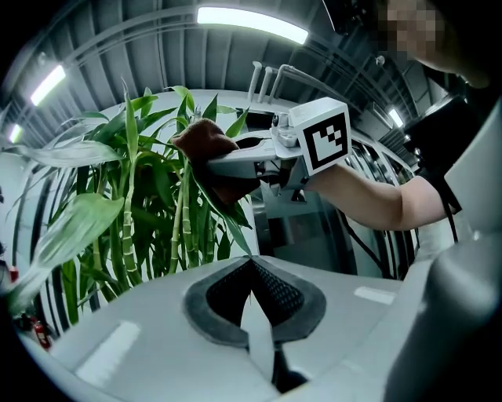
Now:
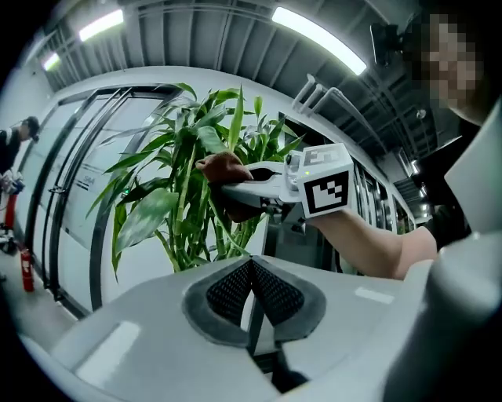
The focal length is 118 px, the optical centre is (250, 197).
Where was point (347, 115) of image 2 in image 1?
[309, 89]
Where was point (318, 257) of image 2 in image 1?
[331, 245]
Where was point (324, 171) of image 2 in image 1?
moved
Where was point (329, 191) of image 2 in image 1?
moved
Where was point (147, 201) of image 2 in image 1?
moved
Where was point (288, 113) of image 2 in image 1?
[247, 107]
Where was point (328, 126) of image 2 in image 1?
[293, 107]
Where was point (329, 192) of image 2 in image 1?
moved
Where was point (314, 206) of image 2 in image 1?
moved
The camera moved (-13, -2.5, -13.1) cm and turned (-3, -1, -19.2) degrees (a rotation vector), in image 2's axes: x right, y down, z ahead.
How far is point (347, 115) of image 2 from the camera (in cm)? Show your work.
Same point in image 1: (309, 89)
Lens distortion: too large to triangulate
Depth by eye ≈ 147.7 cm
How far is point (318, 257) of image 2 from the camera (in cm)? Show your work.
Same point in image 1: (331, 245)
Lens distortion: too large to triangulate
Depth by eye ≈ 96.2 cm
